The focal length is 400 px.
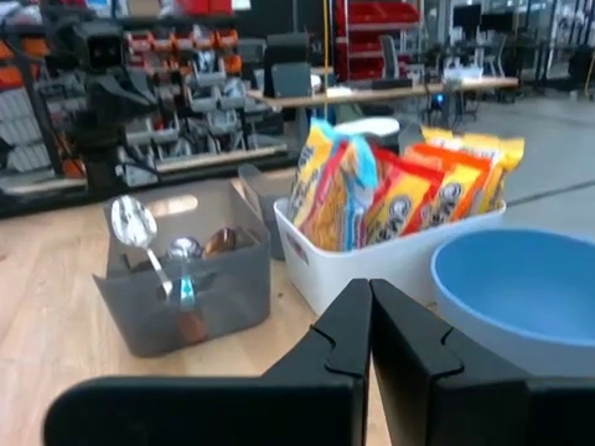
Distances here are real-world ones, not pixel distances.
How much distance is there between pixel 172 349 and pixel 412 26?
5.071 meters

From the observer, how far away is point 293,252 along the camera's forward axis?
376 millimetres

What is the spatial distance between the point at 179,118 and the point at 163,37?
410 mm

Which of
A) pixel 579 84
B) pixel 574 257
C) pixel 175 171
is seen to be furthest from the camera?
pixel 579 84

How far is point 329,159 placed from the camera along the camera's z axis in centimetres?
34.8

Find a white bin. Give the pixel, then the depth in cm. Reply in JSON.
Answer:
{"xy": [339, 266], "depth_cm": 30.6}

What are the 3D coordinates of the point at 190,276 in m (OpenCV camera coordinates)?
(-0.081, 0.042, 0.315)

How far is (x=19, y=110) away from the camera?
98.91 inches

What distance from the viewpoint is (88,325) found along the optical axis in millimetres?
384

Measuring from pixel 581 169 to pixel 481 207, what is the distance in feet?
11.492

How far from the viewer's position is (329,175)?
34.0cm

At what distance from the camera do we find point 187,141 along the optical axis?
7.609 ft

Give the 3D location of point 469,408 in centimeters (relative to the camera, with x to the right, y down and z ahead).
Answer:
(2.0, 2.2, 4.5)

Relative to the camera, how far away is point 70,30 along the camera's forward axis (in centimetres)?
53.3

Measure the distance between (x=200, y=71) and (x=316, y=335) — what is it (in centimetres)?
234.6

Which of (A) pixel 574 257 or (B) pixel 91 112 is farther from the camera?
(B) pixel 91 112

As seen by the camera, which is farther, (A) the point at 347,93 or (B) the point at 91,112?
(A) the point at 347,93

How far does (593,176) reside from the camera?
2916 millimetres
